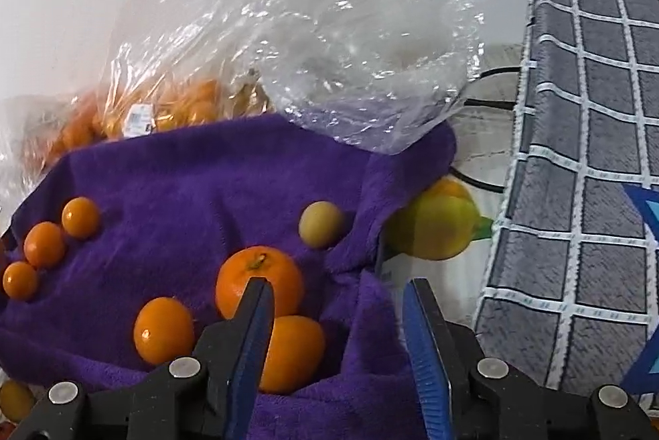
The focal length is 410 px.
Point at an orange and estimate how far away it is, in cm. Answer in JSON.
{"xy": [164, 335], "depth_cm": 17.4}
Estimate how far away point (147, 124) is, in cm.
38.9
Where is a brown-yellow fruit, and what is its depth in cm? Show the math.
Pixel: (321, 229)
Opposite edges: (321, 200), (321, 248)
Size in pixels = 248 − 200 = 48 px
Actual size ≈ 2.6 cm
Distance = focal length × actual size / size in pixels = 410 × 2.6 / 48 = 22.2 cm
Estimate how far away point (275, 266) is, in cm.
18.3
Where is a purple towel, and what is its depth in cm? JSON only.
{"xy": [194, 195], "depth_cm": 29.9}
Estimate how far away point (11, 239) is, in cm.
27.8
